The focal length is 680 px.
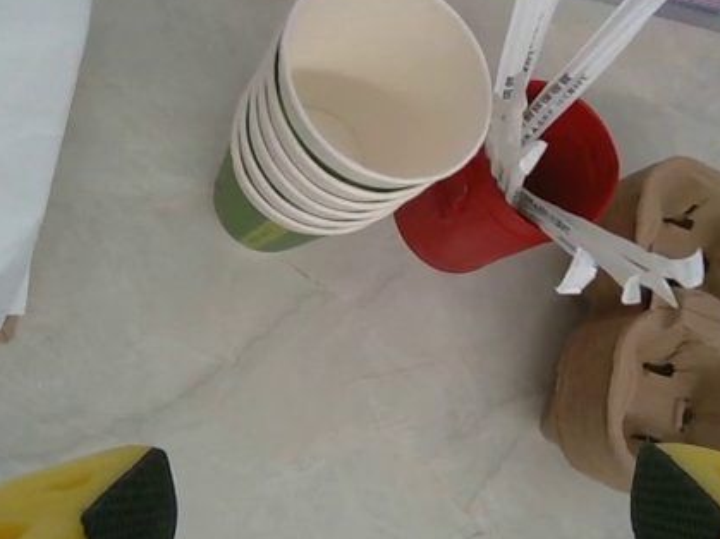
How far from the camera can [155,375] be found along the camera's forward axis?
0.381 meters

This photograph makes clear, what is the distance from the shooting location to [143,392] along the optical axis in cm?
37.7

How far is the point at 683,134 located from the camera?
0.592 meters

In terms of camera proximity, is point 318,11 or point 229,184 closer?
point 318,11

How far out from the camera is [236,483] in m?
0.387

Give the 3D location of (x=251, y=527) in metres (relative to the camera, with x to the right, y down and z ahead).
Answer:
(-0.059, 0.143, 0.386)

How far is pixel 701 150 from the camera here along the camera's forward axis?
59.9 cm

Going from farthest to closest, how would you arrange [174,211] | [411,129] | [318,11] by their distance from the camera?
[174,211] → [411,129] → [318,11]

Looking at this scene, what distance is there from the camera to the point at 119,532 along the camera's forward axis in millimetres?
80

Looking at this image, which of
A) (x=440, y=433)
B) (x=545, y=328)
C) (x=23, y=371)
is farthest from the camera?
(x=545, y=328)

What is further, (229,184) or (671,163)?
(671,163)

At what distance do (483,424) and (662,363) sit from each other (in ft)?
0.409

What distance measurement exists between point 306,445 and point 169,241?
0.144 meters

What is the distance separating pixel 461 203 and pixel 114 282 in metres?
0.199

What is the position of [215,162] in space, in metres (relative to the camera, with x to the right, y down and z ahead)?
(-0.088, -0.066, 0.416)

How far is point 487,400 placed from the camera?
46.0 centimetres

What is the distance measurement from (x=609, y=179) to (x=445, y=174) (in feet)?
0.606

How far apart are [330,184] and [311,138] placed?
2.3 centimetres

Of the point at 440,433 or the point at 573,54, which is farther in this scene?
the point at 573,54

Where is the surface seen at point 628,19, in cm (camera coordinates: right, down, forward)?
(14.6, -13.6, 35.0)

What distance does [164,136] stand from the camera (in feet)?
1.335

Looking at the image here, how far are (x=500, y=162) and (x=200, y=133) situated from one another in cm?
19.7

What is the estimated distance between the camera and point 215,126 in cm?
42.0
